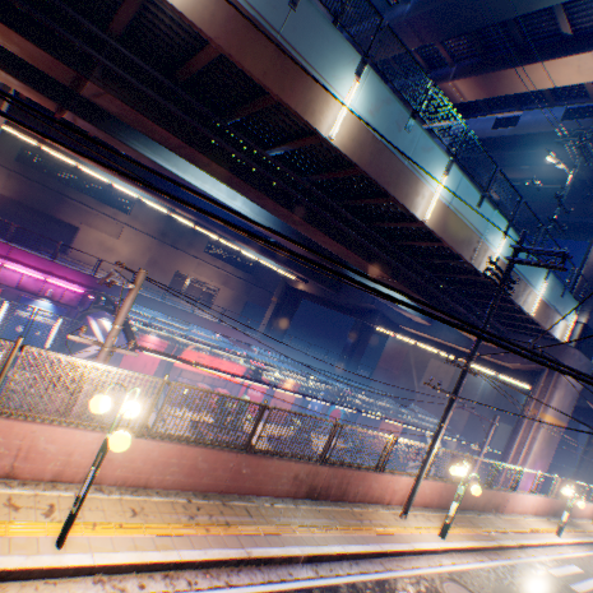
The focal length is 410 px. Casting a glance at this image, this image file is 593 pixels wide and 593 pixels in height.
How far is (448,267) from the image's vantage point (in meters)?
19.0

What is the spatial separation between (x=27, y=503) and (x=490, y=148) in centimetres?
3729

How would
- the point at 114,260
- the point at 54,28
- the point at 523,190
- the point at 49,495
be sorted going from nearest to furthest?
the point at 49,495
the point at 54,28
the point at 523,190
the point at 114,260

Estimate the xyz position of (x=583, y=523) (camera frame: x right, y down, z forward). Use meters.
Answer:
(17.53, 13.83, 23.57)

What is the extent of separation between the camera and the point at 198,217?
30.6 meters

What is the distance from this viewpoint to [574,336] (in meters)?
22.9

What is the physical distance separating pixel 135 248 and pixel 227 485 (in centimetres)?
4444

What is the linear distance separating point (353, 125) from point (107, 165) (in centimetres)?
1043

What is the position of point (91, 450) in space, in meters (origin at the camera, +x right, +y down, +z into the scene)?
(-3.68, 2.80, 7.63)

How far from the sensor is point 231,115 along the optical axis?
41.5 ft

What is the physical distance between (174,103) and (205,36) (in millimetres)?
3490

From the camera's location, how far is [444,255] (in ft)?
58.1

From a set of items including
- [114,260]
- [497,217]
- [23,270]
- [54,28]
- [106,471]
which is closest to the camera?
[106,471]

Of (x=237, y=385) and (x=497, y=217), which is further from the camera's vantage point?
(x=237, y=385)

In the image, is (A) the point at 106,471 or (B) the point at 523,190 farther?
(B) the point at 523,190

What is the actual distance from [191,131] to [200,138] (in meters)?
0.32

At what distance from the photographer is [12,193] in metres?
42.2

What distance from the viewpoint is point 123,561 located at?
6.27 m

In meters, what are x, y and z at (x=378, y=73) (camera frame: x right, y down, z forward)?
(6.60, -17.71, 32.24)

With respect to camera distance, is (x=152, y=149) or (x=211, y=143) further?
(x=152, y=149)

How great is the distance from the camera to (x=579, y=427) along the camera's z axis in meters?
69.7

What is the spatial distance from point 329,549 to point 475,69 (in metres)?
28.7

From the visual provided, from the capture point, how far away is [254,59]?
10.1 meters
